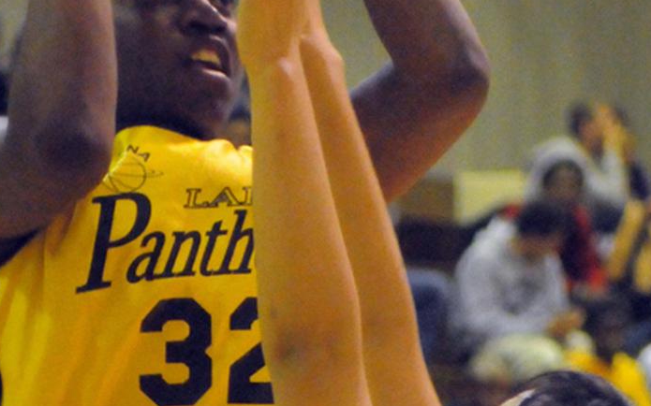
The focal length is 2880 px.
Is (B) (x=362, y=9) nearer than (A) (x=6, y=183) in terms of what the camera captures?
No

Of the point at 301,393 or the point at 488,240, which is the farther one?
the point at 488,240

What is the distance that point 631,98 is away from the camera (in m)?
20.9

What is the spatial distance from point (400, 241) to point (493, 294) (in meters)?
2.52

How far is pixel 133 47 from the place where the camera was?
3.62m

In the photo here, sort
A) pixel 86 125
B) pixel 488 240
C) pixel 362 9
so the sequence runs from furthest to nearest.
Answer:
1. pixel 362 9
2. pixel 488 240
3. pixel 86 125

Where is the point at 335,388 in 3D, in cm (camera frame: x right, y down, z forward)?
(1, 17, 267)

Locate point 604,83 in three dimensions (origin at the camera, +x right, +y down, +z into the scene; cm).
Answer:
(201, -86, 2074)

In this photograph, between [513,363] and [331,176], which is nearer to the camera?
[331,176]

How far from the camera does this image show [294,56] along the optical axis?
263 cm

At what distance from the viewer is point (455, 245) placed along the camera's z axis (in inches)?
595

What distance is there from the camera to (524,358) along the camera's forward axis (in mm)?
9870

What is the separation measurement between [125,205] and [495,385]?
20.9 ft

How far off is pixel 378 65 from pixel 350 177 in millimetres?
14461

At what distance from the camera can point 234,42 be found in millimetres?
3704

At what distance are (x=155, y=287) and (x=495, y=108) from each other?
16.3 metres

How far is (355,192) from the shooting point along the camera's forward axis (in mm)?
2864

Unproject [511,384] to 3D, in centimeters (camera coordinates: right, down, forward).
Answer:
(63, 61, 970)

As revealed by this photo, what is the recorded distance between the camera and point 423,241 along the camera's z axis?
1514 cm

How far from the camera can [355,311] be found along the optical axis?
2.65 meters

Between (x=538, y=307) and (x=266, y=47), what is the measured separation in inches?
378

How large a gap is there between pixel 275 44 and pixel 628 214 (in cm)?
1250

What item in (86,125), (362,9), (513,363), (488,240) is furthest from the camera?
(362,9)
